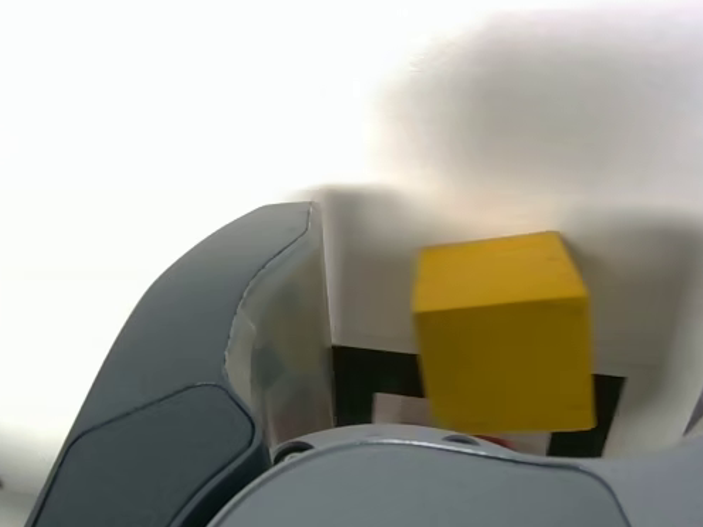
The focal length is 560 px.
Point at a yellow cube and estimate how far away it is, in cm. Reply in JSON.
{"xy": [502, 333], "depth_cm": 13.5}
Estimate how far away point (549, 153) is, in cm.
15.2
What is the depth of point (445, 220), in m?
0.166
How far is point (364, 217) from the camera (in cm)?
17.1
